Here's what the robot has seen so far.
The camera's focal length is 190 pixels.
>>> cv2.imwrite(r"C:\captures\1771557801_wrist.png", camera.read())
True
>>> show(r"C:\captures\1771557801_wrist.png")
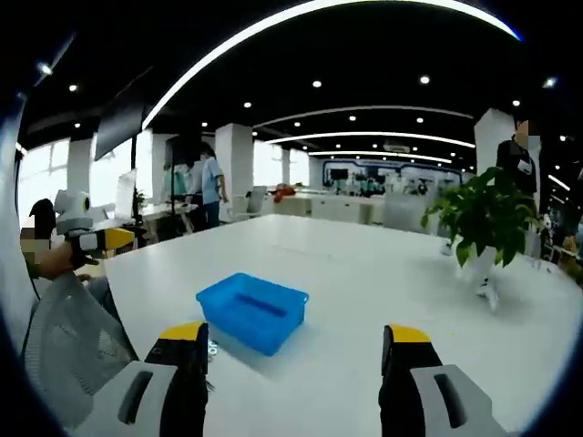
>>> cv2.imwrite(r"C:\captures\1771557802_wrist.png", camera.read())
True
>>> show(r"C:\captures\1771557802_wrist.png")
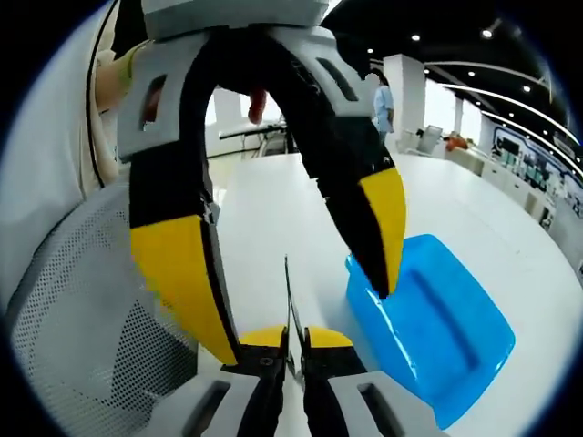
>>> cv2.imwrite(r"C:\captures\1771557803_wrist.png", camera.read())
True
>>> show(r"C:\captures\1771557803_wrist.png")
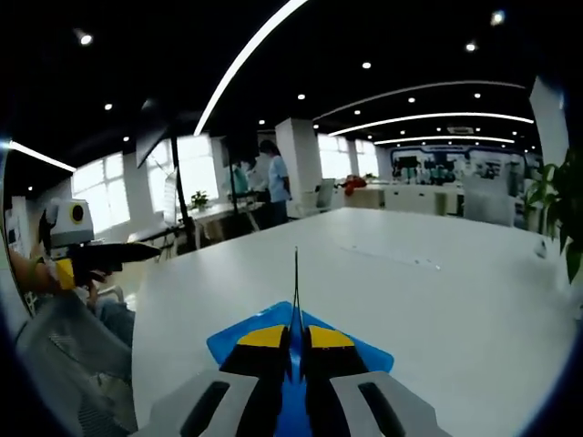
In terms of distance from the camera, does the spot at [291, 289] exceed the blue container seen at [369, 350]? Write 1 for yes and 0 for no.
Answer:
1
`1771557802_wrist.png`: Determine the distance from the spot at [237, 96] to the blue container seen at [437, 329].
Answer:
435 centimetres.
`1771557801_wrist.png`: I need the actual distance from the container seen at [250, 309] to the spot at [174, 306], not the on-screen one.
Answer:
16 centimetres.
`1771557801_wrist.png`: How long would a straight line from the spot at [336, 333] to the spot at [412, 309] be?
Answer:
19 centimetres.
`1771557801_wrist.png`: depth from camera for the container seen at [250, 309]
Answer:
33 centimetres.
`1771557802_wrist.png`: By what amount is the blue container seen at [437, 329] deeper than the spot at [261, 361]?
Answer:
7 centimetres.
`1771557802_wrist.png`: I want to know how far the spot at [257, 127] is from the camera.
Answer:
66 centimetres.
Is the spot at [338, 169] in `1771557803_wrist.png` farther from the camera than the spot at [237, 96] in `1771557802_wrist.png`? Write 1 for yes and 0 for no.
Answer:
1
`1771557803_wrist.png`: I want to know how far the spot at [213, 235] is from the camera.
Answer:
295 centimetres.
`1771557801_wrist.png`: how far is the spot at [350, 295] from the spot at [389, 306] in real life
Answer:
9 centimetres.
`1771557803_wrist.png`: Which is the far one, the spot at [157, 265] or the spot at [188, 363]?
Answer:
The spot at [157, 265].
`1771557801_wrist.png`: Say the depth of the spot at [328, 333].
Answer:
28 centimetres.
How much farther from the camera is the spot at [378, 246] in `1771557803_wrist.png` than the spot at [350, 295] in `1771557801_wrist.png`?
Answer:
12 centimetres.
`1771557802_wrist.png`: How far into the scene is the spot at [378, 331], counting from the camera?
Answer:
13 centimetres.
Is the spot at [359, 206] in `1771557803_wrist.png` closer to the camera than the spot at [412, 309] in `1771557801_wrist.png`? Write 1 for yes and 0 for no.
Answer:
0
